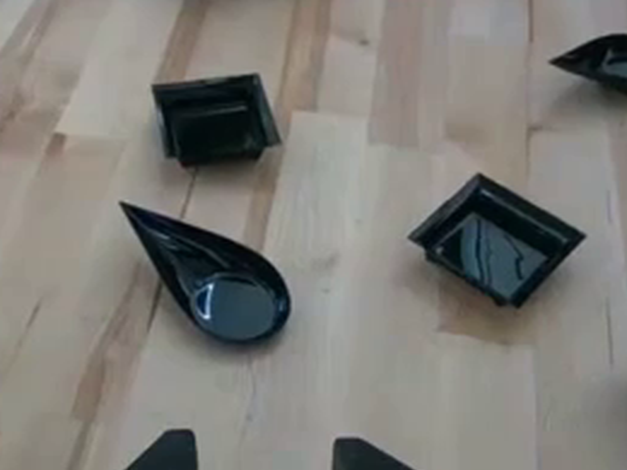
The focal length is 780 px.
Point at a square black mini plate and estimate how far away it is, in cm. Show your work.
Location: (493, 237)
Edge pixels: (443, 206), (549, 273)
Span in pixels = √((549 − 443)² + (273 − 206)²) = 125 px
True span ≈ 5.9 cm
Distance from the camera = focal length × true span / span in pixels = 780 × 5.9 / 125 = 36.8 cm
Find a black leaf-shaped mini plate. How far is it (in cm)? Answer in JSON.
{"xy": [625, 61], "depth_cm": 45.1}
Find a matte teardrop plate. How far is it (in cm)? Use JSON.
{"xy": [225, 280], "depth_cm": 36.5}
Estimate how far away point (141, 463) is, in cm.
9.4
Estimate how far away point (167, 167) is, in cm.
42.7
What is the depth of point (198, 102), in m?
0.440
